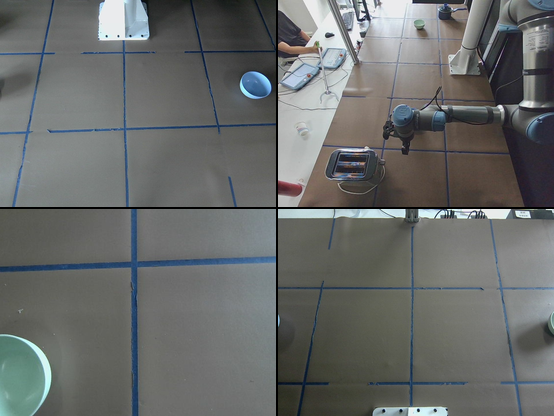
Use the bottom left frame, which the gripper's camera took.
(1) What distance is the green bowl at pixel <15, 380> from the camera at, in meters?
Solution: 0.387 m.
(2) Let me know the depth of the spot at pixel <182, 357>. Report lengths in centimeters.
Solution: 36.8 cm.
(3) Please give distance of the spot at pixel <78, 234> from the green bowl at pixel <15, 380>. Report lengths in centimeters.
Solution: 27.1 cm.
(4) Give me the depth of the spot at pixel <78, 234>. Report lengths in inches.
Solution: 15.8 in.
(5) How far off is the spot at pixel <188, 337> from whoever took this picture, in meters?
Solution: 0.369 m.
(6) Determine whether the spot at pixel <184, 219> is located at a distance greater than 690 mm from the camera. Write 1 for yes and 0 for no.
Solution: 0
